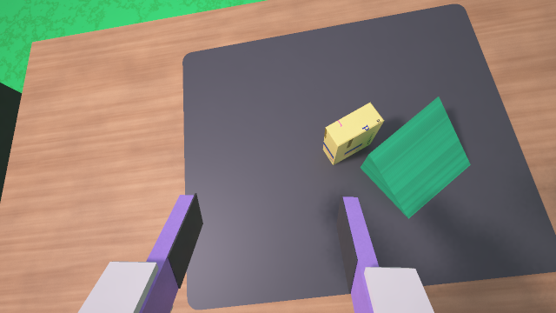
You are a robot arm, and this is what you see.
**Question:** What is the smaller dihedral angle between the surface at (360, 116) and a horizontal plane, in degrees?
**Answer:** about 0 deg

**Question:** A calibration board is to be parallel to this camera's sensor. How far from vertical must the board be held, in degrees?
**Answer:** about 72 deg

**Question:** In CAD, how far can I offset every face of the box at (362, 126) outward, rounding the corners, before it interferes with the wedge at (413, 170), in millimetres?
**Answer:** about 11 millimetres

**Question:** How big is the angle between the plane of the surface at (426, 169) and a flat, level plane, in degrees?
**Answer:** about 36 deg

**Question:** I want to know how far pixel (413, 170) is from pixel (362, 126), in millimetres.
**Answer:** about 64 millimetres

